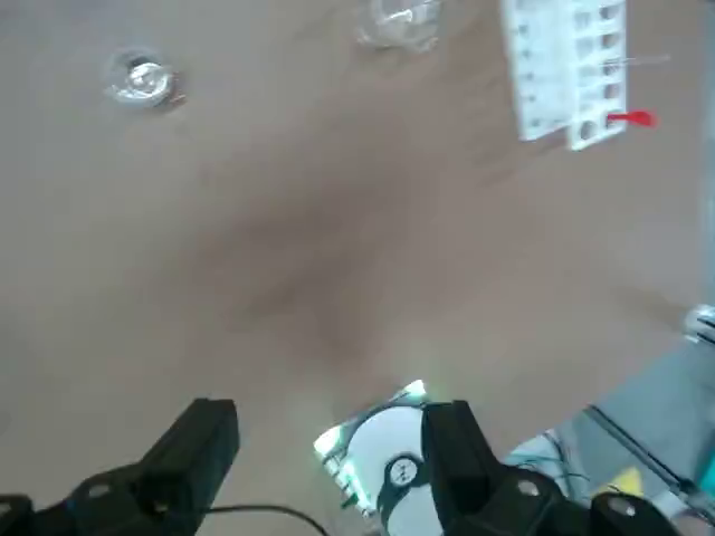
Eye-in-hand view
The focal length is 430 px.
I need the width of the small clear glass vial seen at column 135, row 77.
6.3 centimeters
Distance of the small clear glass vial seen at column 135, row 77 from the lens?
42.8 centimeters
